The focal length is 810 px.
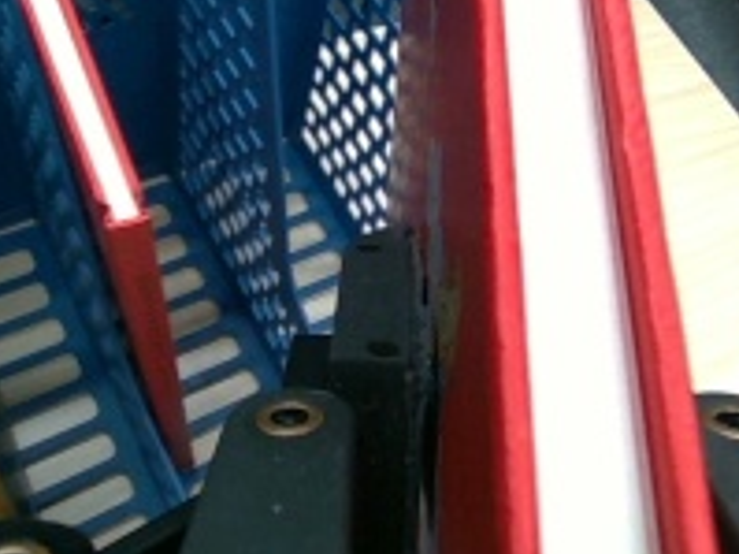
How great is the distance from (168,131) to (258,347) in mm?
134

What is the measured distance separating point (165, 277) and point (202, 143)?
0.093 metres

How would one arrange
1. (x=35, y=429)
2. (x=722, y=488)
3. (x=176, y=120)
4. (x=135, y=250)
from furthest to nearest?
(x=176, y=120)
(x=35, y=429)
(x=135, y=250)
(x=722, y=488)

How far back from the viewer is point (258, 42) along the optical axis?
30.6 centimetres

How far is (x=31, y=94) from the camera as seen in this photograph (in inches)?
11.38

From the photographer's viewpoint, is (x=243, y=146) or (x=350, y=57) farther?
(x=350, y=57)

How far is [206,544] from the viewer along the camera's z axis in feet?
0.204

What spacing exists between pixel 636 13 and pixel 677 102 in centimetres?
9.8

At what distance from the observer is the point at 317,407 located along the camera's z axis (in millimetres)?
80

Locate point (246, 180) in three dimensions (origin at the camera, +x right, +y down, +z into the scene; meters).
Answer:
(-0.057, -0.046, 0.382)

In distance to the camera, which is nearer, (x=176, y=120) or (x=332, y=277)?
(x=176, y=120)

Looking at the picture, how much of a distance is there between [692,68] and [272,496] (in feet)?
2.209

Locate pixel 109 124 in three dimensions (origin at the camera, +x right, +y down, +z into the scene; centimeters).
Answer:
(-7.0, -4.1, 22.1)

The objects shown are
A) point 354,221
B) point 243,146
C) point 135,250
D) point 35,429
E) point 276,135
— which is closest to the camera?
point 135,250

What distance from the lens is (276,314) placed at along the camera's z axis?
0.419 metres

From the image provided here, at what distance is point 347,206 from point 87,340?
0.169 metres

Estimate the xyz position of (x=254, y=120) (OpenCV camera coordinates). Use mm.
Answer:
(-49, -67, 349)

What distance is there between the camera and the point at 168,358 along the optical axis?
0.952 feet

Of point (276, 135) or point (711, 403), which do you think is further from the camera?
point (276, 135)

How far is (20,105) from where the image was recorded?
0.337 meters

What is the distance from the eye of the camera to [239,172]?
15.43 inches

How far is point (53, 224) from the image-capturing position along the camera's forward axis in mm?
408

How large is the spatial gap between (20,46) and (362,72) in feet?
0.670
